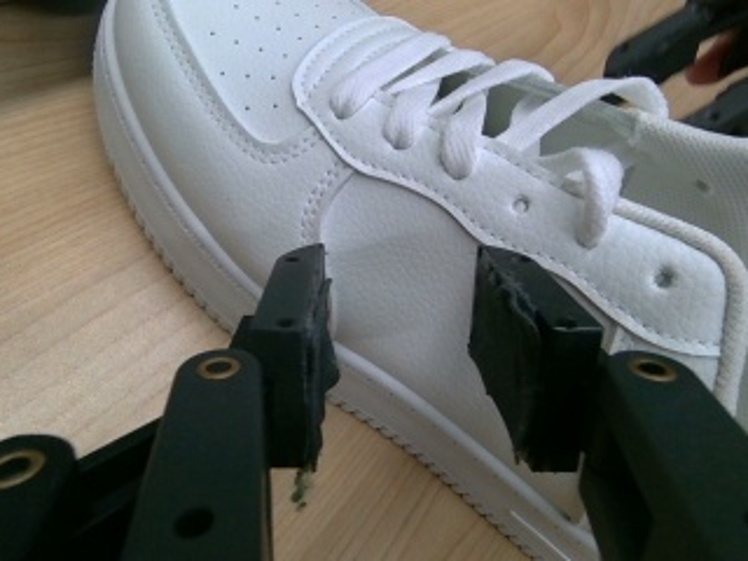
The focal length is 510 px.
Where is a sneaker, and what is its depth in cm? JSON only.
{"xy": [305, 122], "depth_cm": 12.8}
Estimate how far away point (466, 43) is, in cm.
28.3
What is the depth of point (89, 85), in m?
0.180
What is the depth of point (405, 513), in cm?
15.8
